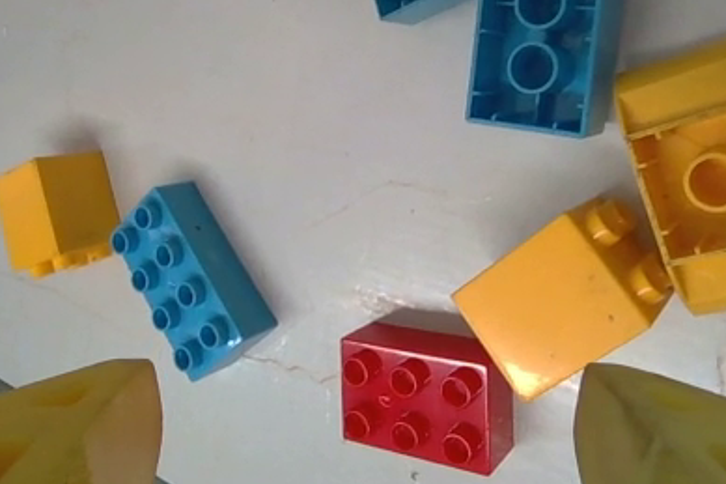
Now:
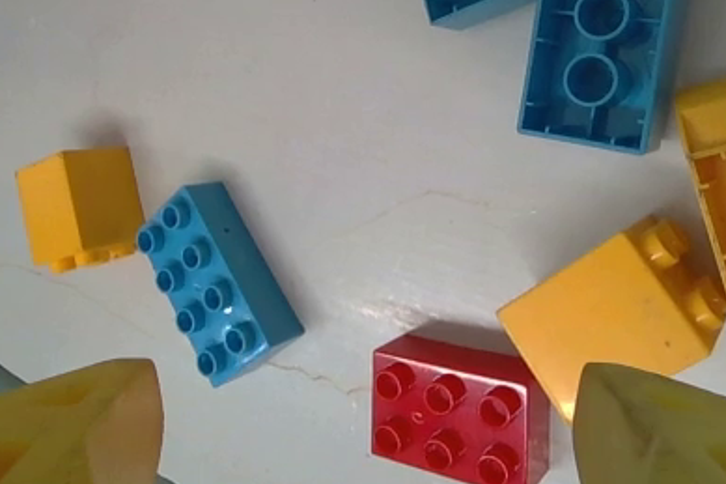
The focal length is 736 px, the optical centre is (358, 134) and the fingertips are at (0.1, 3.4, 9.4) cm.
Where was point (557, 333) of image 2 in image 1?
[508, 313]
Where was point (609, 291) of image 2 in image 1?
[556, 270]
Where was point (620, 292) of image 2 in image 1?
[566, 271]
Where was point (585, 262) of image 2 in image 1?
[531, 244]
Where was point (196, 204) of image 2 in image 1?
[168, 204]
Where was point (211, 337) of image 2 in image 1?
[187, 333]
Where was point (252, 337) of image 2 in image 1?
[226, 331]
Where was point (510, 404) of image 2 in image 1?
[471, 384]
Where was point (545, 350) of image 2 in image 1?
[499, 330]
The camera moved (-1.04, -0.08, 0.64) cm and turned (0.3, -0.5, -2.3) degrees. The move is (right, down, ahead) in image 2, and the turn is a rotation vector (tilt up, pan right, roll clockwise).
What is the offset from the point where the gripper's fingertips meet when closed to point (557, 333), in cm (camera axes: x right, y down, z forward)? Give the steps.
In image 1: (508, 313)
Lens distortion: small
Corrected for the turn = (508, 313) rotated by (-0.3, 0.5, 2.3) degrees = (507, 323)
Disparity in x = 507 − 557 = -50 px
Pixels from centre = 507 − 358 = 149 px
Depth = (focal length × move right − pixels from centre × move ahead) ÷ disparity = (736 × (-1.04) − 149 × 0.64) ÷ (-50) = (-765.44 − 95.36) ÷ (-50) = -860.8 ÷ (-50) = 17.2 cm
Right of the camera = (x − centre x) × depth ÷ focal length = (557 − 358) × 17.2 ÷ 736 = 4.7 cm
Down from the camera = (y − centre y) × depth ÷ focal length = (333 − 134) × 17.2 ÷ 736 = 4.7 cm
Offset = (right, down, depth) − fingertips = (4.7, 4.7, 17.2) − (0.1, 3.4, 9.4) = (4.6, 1.3, 7.8) cm
Between the fingers? no
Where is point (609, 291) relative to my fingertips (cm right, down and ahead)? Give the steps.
In image 1: (556, 270)
Lens distortion: small
Corrected for the turn = (556, 270) rotated by (-0.3, 0.5, 2.3) degrees = (557, 282)
Disparity in x = 557 − 609 = -52 px
Pixels from centre = 557 − 358 = 199 px
Depth = (focal length × move right − pixels from centre × move ahead) ÷ disparity = (736 × (-1.04) − 199 × 0.64) ÷ (-52) = (-765.44 − 127.36) ÷ (-52) = -892.8 ÷ (-52) = 17.2 cm
Right of the camera = (x − centre x) × depth ÷ focal length = (609 − 358) × 17.2 ÷ 736 = 5.9 cm
Down from the camera = (y − centre y) × depth ÷ focal length = (291 − 134) × 17.2 ÷ 736 = 3.7 cm
Offset = (right, down, depth) − fingertips = (5.9, 3.7, 17.2) − (0.1, 3.4, 9.4) = (5.8, 0.3, 7.8) cm
Between the fingers? no
